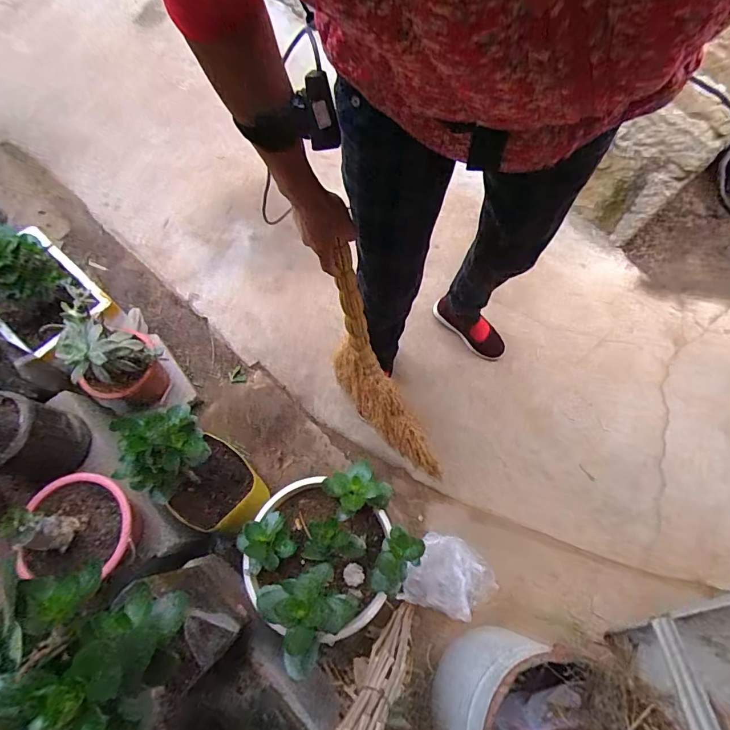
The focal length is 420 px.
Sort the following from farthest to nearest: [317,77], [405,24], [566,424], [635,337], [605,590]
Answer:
[635,337] > [566,424] > [605,590] > [317,77] > [405,24]

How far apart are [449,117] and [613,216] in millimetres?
1311

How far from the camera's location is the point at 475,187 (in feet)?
4.412

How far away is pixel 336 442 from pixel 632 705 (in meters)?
0.735

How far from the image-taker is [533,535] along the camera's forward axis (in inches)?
40.60

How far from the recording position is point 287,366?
3.924 feet

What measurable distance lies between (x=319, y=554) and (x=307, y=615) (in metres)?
0.092

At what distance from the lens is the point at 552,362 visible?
1.232m

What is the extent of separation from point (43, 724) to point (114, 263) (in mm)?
1309

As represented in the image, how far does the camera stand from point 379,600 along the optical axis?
0.747 m

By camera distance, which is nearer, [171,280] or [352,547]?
[352,547]

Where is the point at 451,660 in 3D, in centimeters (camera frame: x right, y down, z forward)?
(18.1, 61.1, 87.7)

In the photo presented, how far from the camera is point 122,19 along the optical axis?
169.9cm

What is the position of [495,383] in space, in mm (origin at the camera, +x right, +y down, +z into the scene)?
(369, 52, 1187)

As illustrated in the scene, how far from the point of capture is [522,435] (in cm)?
113.2

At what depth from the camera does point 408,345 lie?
1.203 metres

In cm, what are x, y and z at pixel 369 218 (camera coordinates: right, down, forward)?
(0.6, -20.8, 60.3)

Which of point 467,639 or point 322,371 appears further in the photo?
point 322,371

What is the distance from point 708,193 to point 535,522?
4.480 ft

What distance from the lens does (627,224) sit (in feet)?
4.361

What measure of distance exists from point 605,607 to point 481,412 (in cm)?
52.6

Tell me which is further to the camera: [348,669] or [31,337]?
[31,337]

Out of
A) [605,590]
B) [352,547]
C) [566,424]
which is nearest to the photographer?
[352,547]
